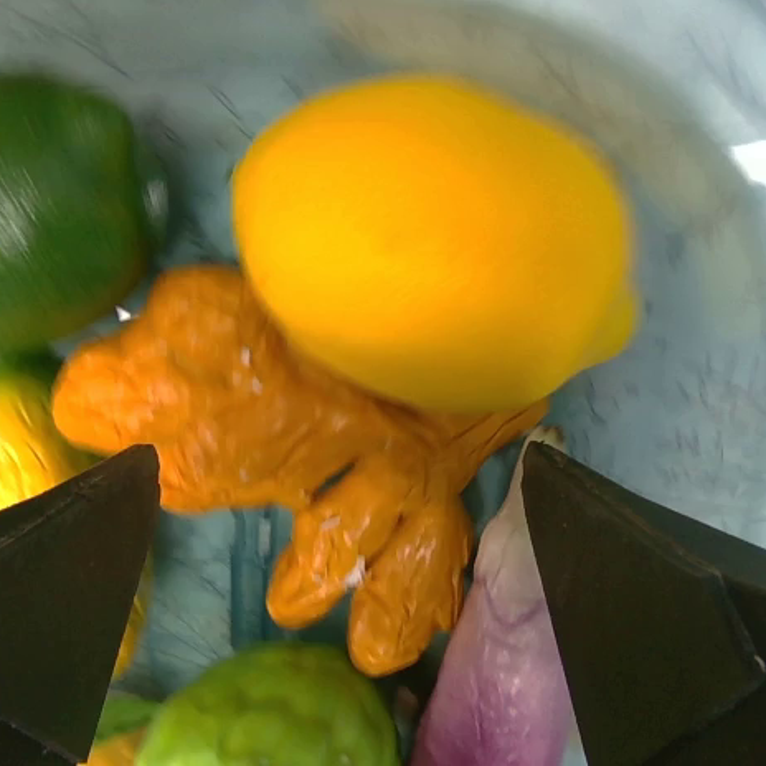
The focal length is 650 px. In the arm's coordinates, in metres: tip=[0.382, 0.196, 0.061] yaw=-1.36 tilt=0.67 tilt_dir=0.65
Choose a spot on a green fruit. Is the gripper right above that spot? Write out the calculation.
Green fruit: pixel (17, 200)
Spot straight below the gripper: (354, 443)
Error right in the image ≈ -0.068 m
Error up in the image ≈ 0.058 m
Image right, in the arm's axes = (cos(yaw), sin(yaw)) = (cos(-1.36), sin(-1.36)) = (0.209, -0.978)
Image up, in the arm's axes = (-sin(yaw), cos(yaw)) = (0.978, 0.209)
Move = error right × image right + error up × image up = -0.068 × (0.209, -0.978) + 0.058 × (0.978, 0.209) = (0.043, 0.079) m
Goal = tip + move = (0.382, 0.196) + (0.043, 0.079) = (0.425, 0.275) m
Length of the move = √(0.043² + 0.079²) = 0.090 m
Lined up (within 0.02 m)? 0.090 ≥ 0.02, so no
